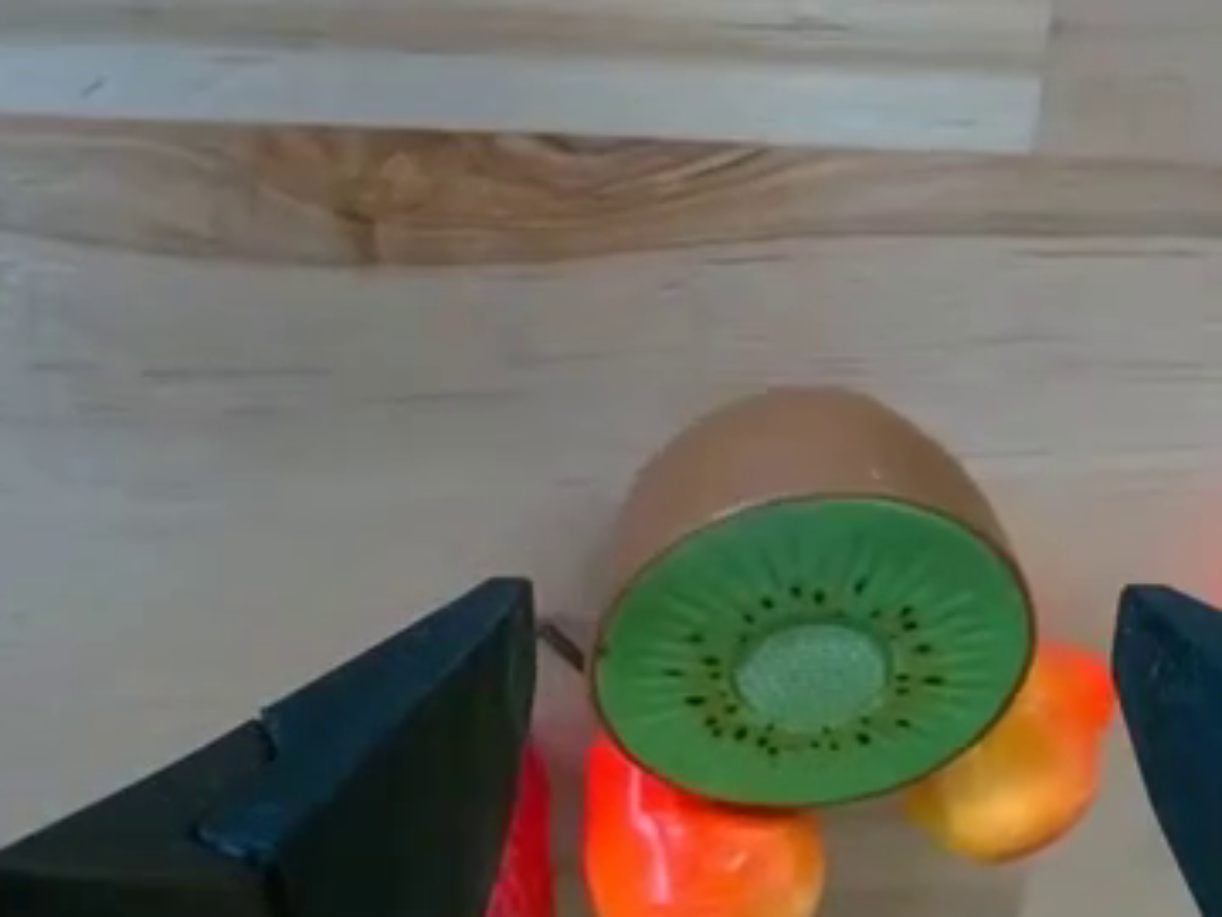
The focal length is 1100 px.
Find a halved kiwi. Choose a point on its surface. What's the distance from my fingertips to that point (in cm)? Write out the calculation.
Where the fingertips would meet: pixel (821, 635), depth: about 11.0 cm
Halved kiwi: pixel (816, 640), depth: about 11.4 cm
Forward = object depth - fingertip depth = 11.4 - 11.0 = 0.4 cm
Right of the fingertips: about 0.0 cm
Down from the fingertips: about 0.1 cm
Total distance = sqrt(forward^2 + right^2 + down^2) = sqrt(0.4^2 + 0.0^2 + 0.1^2) = 0.4 cm
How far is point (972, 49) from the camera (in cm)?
13.3
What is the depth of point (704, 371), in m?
0.14
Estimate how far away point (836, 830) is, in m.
0.17
